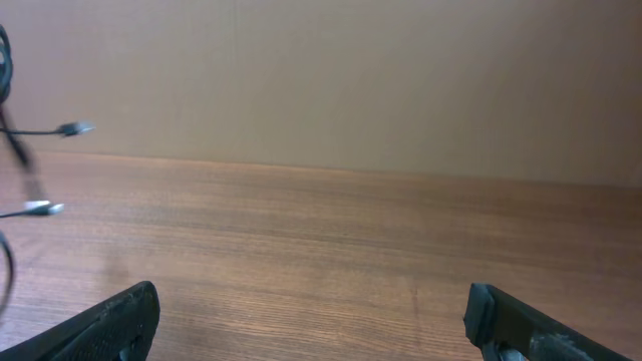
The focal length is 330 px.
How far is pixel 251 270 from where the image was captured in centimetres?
36.9

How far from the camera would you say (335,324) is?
30.5 centimetres

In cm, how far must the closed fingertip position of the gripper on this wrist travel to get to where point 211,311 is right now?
26.2

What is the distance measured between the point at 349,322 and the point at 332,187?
28.1 cm

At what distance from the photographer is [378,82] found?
1.810 feet

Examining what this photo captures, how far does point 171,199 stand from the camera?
20.30 inches

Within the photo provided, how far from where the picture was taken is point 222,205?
501mm

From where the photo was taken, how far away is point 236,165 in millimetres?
634

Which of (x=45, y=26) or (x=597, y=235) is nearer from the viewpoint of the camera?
(x=597, y=235)

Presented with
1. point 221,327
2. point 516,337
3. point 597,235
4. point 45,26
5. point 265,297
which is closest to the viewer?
point 516,337

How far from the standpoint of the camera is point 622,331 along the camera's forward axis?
0.986 ft

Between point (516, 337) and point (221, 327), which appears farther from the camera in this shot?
point (221, 327)

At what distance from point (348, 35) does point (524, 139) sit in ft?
1.158

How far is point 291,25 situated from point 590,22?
17.66 inches

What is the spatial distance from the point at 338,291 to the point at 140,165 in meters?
0.485

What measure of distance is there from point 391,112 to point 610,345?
1.345 ft

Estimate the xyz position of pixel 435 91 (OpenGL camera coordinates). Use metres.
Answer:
(0.199, 0.148, -0.547)

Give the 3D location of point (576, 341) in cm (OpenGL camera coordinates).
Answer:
(5.0, -3.1, -6.2)

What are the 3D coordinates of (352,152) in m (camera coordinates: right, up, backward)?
(0.066, 0.050, -0.615)

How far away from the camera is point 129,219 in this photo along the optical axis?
1.509ft

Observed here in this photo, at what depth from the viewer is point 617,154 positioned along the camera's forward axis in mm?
555

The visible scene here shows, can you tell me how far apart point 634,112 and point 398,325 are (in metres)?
0.546

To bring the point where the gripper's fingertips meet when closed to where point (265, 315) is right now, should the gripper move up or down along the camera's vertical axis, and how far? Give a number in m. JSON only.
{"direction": "down", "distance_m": 0.096}

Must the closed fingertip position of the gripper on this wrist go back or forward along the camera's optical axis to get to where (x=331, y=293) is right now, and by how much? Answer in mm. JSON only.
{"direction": "forward", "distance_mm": 245}

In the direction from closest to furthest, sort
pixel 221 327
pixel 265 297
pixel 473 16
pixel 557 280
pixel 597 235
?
pixel 221 327
pixel 265 297
pixel 557 280
pixel 597 235
pixel 473 16

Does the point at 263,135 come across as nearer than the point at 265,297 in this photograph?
No

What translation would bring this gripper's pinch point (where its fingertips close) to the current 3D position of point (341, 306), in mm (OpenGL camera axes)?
(24, -92, -229)
